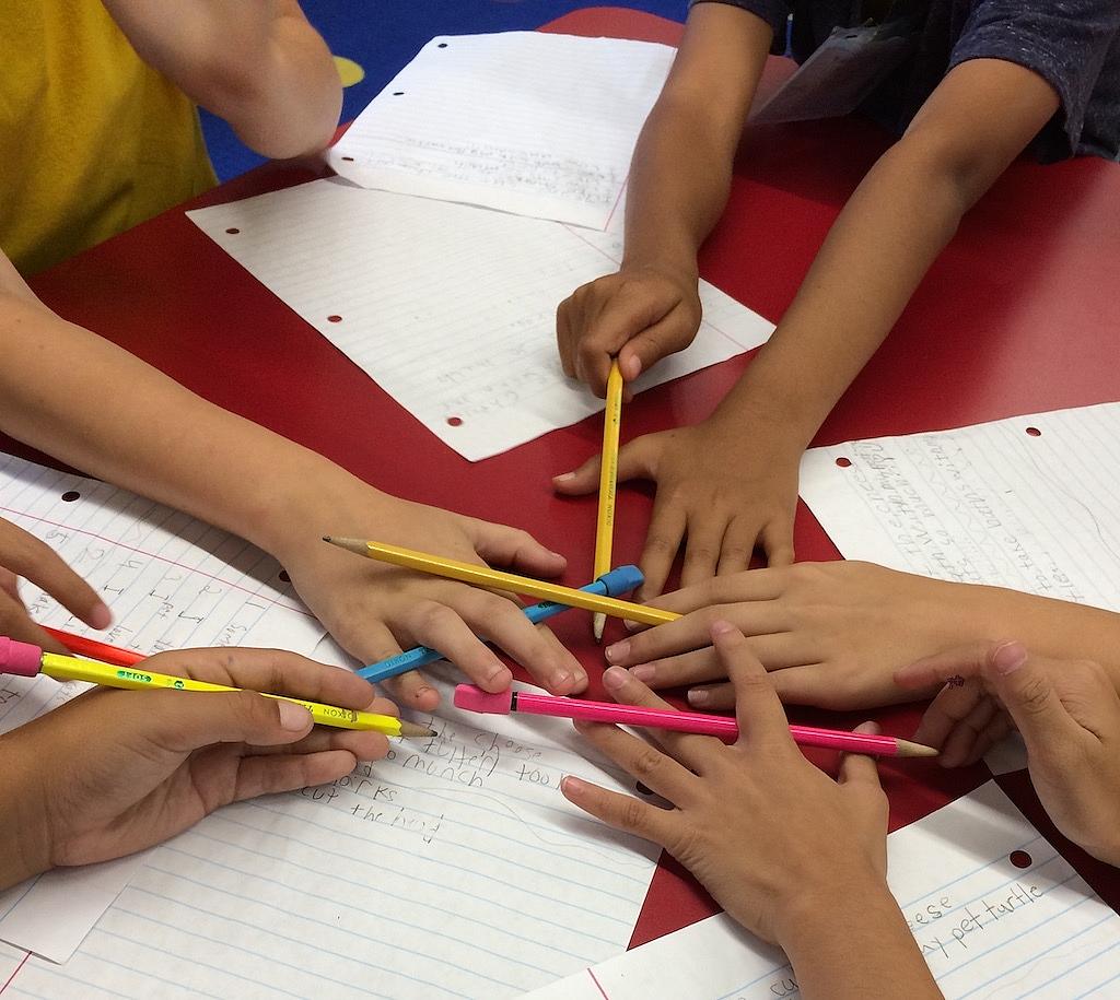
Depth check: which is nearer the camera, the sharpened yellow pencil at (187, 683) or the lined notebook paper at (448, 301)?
The sharpened yellow pencil.

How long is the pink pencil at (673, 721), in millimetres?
159 mm.

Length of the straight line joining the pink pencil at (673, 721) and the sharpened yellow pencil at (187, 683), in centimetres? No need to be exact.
16 cm.

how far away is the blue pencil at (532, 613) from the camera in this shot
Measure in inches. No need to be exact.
22 in.

